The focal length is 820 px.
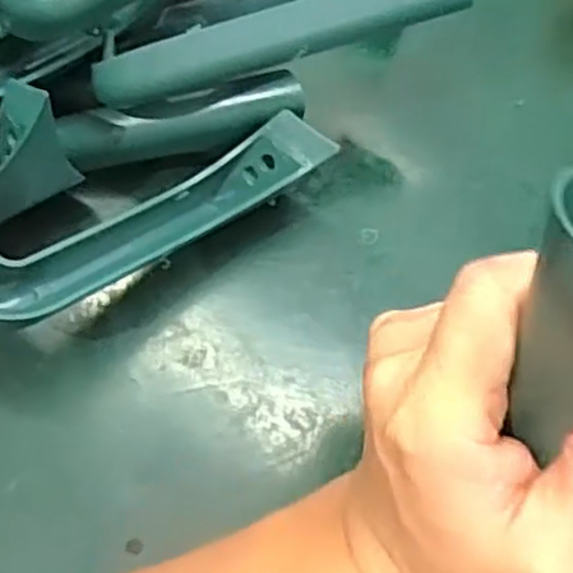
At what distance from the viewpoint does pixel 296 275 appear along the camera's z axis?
37.9 cm

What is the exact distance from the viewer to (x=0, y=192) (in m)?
0.325

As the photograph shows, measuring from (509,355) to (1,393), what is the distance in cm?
22.6

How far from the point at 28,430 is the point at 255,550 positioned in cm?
12.2

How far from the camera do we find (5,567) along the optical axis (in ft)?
1.080

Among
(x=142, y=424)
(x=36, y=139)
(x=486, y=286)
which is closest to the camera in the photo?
(x=486, y=286)

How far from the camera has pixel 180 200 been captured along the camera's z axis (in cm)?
34.9

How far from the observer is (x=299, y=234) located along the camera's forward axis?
38.4 centimetres

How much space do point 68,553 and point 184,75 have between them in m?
0.194

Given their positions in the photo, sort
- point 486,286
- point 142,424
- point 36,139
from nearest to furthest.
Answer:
point 486,286, point 36,139, point 142,424

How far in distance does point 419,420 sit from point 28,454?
0.193 m

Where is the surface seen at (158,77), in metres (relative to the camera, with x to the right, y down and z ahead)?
(-0.052, -0.085, 0.321)

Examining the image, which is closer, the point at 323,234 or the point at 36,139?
the point at 36,139

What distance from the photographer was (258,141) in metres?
0.347

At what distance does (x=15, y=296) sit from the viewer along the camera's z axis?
32.1 cm

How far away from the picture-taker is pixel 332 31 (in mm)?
321

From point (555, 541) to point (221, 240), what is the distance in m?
0.208

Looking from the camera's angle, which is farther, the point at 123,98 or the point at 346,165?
the point at 346,165

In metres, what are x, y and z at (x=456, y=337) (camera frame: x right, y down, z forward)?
(0.042, 0.012, 0.207)

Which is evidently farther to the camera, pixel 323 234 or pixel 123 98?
pixel 323 234

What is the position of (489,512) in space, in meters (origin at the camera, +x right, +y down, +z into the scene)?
(0.050, 0.055, 0.215)

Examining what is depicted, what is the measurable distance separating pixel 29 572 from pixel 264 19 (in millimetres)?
235

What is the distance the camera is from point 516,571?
0.705 ft
